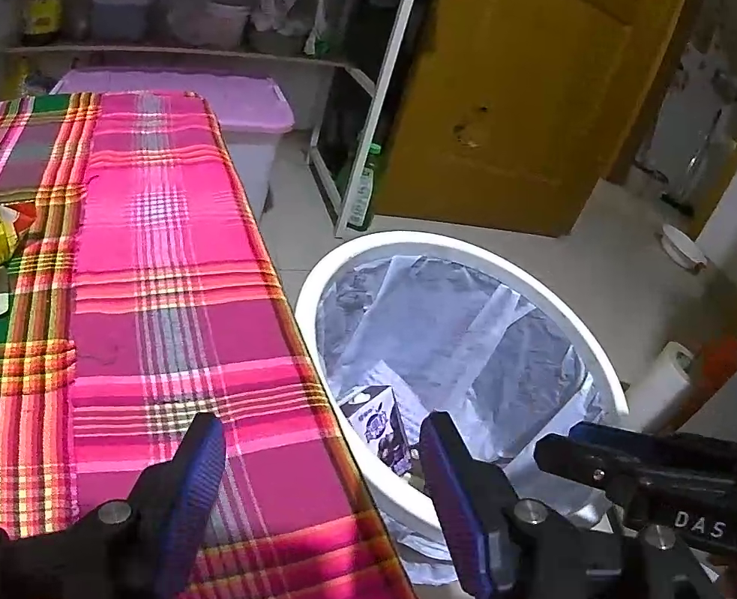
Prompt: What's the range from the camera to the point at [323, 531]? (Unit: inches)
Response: Approx. 5.7 in.

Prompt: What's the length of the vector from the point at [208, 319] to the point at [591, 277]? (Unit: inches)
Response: Approx. 62.1 in.

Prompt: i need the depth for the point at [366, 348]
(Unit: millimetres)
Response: Approx. 386 mm.

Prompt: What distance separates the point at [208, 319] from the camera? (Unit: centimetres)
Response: Approx. 20.2 cm.

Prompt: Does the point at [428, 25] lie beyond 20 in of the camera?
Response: Yep.

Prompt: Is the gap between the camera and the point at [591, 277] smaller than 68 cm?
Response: Nope.

